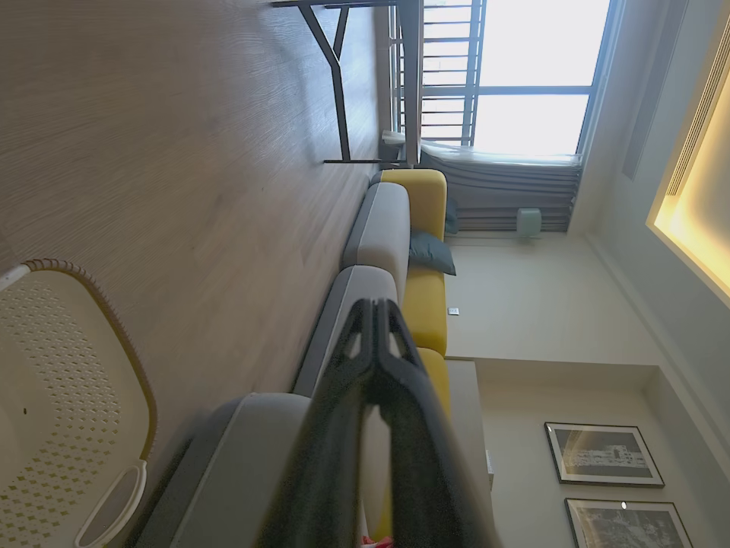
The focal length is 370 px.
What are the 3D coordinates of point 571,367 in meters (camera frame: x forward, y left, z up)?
(2.404, -1.369, -0.626)

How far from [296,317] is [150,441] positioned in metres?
0.96

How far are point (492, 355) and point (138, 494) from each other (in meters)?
2.34

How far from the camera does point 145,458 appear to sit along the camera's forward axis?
48.3 cm

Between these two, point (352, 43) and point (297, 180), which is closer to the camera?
point (297, 180)

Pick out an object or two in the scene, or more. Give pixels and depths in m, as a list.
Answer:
- basket (53, 380): 0.473 m

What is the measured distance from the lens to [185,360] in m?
0.81

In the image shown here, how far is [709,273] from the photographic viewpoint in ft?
6.63

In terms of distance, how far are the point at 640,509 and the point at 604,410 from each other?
1.995ft

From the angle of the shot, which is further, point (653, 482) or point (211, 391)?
point (653, 482)

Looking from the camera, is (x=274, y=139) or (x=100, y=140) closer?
(x=100, y=140)

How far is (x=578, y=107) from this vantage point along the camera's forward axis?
10.383 feet

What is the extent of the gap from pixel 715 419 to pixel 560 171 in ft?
7.48

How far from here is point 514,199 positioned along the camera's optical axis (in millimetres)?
3546

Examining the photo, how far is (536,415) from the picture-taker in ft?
7.73

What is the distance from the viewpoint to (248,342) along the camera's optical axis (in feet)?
3.56

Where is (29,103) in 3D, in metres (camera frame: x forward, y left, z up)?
(0.475, 0.432, 0.219)

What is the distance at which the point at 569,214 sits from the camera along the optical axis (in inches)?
138.47
